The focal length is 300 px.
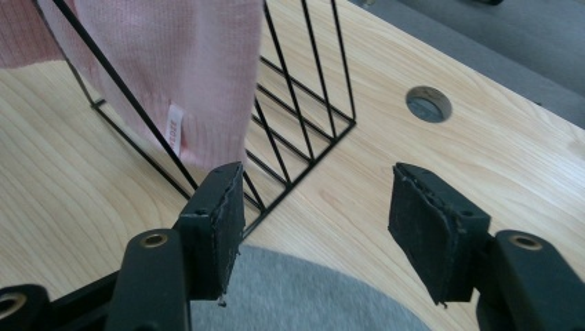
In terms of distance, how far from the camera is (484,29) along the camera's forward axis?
1.335 meters

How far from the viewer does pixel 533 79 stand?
120.7 cm

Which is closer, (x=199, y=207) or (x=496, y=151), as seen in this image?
(x=199, y=207)

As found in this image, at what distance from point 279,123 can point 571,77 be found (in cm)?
153.6

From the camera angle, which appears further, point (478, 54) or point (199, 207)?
point (478, 54)

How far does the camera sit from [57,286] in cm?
20.4

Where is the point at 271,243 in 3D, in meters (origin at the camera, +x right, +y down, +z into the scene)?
(-0.015, 0.059, 0.230)

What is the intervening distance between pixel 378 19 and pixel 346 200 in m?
0.250

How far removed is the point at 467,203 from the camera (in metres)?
0.075

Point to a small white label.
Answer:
[174, 128]

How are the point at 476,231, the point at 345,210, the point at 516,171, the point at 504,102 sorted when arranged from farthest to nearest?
the point at 504,102 → the point at 516,171 → the point at 345,210 → the point at 476,231

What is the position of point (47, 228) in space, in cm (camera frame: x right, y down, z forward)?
(-18.2, 4.6, 22.2)

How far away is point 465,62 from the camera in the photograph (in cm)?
122.3

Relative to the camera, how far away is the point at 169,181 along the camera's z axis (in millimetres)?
245

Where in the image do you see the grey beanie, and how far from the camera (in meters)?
[304, 295], 0.211 meters

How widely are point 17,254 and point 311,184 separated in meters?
0.222

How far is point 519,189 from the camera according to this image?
271 mm

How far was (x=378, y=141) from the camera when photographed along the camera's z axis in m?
0.284

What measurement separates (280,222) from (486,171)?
0.650 ft
